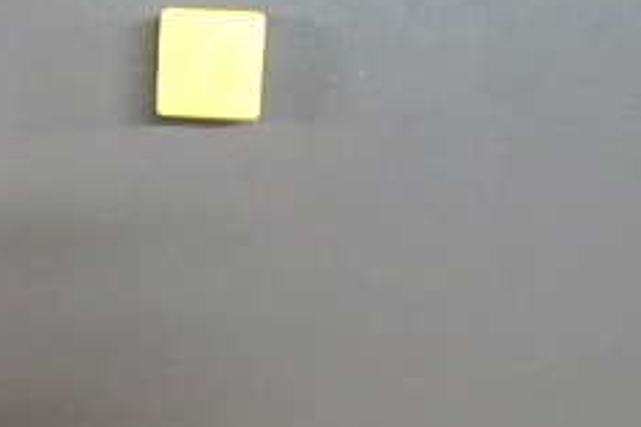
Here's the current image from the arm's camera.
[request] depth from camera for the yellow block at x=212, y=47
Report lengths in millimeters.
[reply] about 494 millimeters
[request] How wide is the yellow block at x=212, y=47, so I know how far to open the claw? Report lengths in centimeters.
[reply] about 4.7 centimeters
